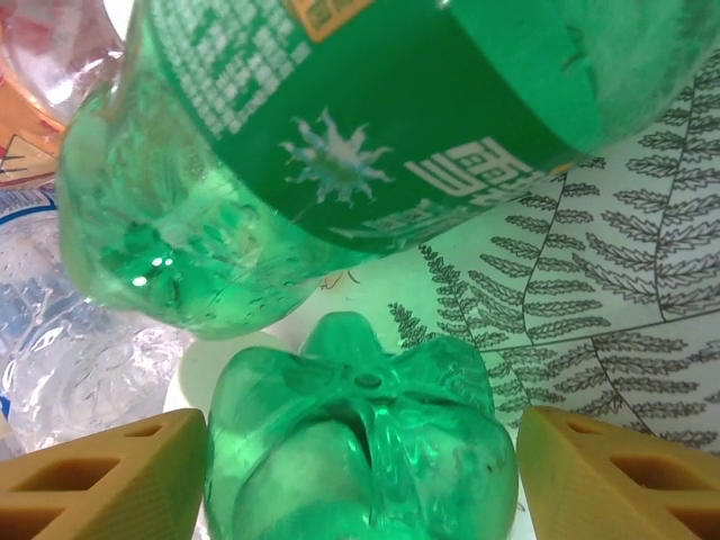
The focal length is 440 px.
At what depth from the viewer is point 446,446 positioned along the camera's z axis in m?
0.070

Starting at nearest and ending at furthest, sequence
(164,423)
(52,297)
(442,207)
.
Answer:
1. (442,207)
2. (164,423)
3. (52,297)

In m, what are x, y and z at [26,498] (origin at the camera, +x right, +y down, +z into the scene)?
(-0.045, 0.031, 0.059)

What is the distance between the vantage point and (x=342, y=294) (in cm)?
12.8

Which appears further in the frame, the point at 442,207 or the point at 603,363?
the point at 603,363

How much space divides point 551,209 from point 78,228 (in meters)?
0.091

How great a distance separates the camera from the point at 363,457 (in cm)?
6.8

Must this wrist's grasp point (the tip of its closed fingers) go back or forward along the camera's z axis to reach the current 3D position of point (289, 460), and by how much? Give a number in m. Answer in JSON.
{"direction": "back", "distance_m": 0.025}

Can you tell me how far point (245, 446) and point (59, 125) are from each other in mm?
93

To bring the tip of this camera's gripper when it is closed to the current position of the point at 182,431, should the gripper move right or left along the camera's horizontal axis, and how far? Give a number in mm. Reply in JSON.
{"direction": "left", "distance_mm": 34}

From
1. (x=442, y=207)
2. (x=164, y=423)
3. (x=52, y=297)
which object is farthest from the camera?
(x=52, y=297)

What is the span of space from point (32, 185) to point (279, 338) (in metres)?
0.099

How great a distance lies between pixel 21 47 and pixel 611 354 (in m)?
0.144

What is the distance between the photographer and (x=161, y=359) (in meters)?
0.162

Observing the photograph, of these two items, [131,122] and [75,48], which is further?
[75,48]

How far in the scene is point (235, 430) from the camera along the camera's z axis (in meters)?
0.077

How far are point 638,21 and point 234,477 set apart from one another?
0.080 meters

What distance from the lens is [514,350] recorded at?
3.91 inches

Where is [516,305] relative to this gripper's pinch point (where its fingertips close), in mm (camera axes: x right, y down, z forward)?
(33, -26, 3)

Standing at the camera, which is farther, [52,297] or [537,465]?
[52,297]

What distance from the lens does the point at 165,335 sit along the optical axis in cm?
15.9

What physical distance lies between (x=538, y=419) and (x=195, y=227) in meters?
0.071

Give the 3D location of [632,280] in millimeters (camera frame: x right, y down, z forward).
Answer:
(50, 2, 82)

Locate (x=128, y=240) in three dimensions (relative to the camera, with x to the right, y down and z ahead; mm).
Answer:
(-41, -5, 77)

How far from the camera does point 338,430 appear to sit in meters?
0.071

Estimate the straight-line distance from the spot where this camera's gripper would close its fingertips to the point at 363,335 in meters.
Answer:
0.020

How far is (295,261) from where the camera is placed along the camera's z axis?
0.070 metres
